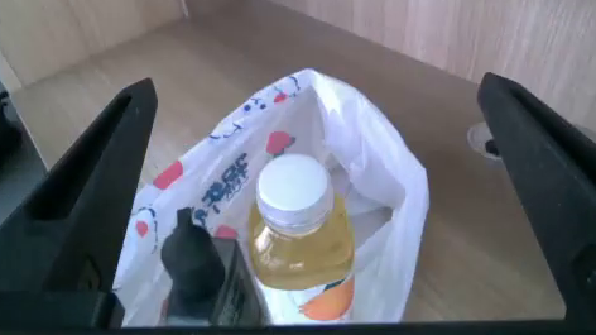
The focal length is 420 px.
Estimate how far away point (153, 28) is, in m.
0.776
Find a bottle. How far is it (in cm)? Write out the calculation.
Pixel: (302, 234)
Edges: (250, 238), (352, 238)
Span in the image = 352 - 250 = 102 px
Physical span: about 5.3 cm
Distance = focal length * physical span / span in the image = 420 * 5.3 / 102 = 21.8 cm
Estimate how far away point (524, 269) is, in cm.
33.3
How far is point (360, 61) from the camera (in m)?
0.631
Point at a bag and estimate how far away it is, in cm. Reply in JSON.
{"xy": [307, 116], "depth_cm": 39.1}
